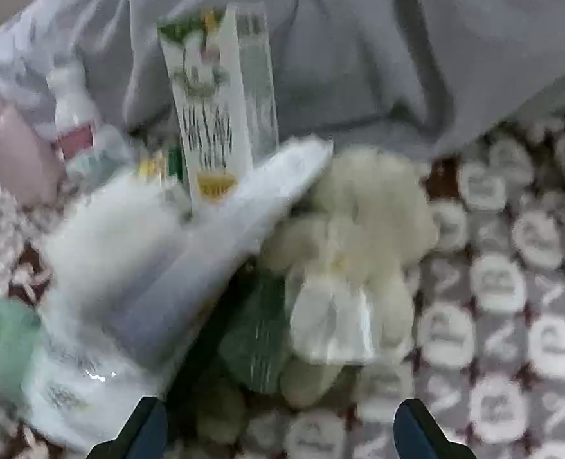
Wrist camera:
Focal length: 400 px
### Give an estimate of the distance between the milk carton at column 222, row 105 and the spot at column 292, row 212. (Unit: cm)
Approx. 6.7 cm

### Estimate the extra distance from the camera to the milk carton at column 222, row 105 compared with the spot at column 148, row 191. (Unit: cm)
Approx. 2.5 cm

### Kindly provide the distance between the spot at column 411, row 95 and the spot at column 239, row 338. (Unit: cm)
Approx. 15.2 cm

